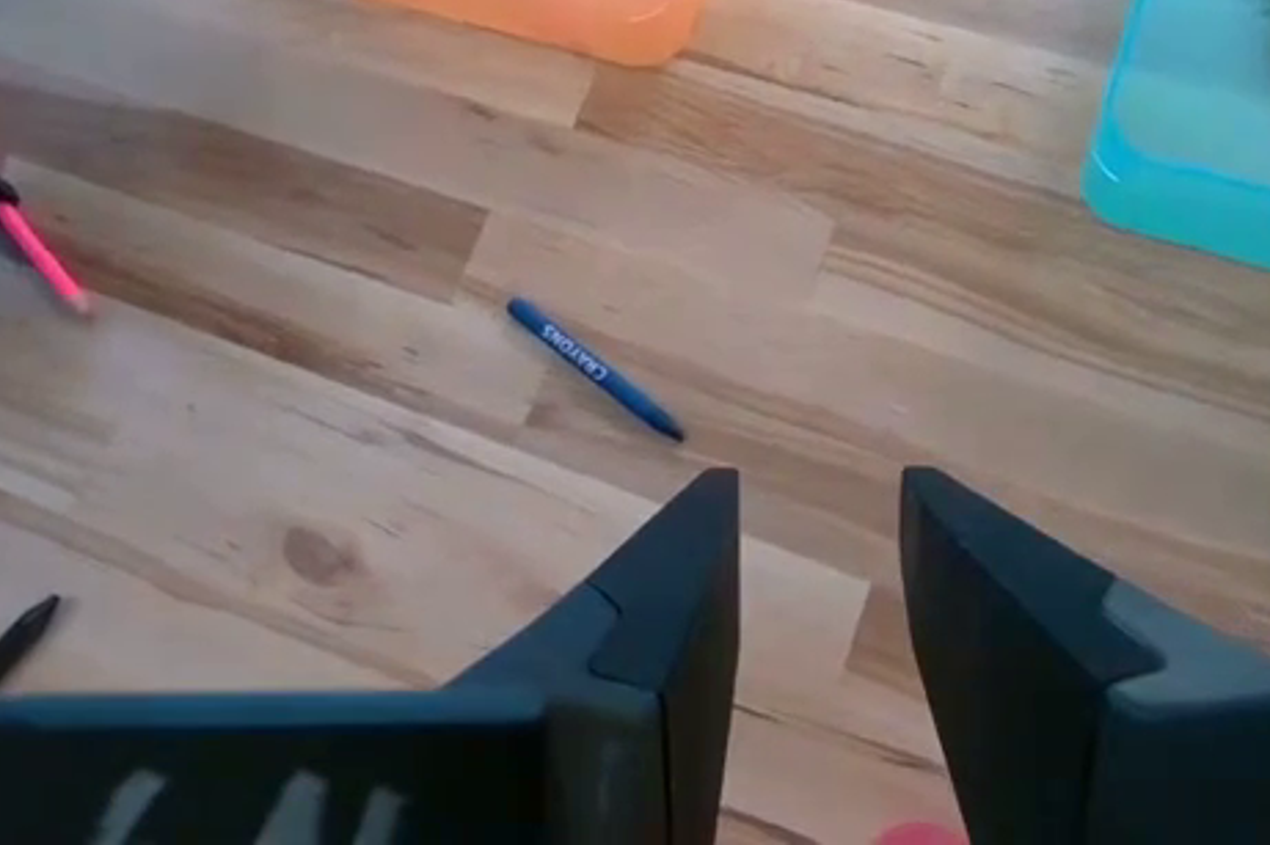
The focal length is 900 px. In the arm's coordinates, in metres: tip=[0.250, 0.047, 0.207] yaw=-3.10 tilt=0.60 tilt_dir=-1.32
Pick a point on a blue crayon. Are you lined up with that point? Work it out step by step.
Blue crayon: at (590, 370)
Spot straight below the gripper: (865, 540)
Error right in the picture ≈ -0.103 m
Error up in the picture ≈ 0.064 m
Picture right, in the arm's axes = (cos(yaw), sin(yaw)) = (cos(-3.10), sin(-3.10)) = (-0.999, -0.042)
Picture up, in the arm's axes = (-sin(yaw), cos(yaw)) = (0.042, -0.999)
Move = error right × picture right + error up × picture up = -0.103 × (-0.999, -0.042) + 0.064 × (0.042, -0.999) = (0.106, -0.060) m
Target = tip + move = (0.250, 0.047) + (0.106, -0.060) = (0.356, -0.013) m
Distance to move = √(0.106² + (-0.060)²) = 0.122 m
Lined up (within 0.02 m)? 0.122 ≥ 0.02, so no
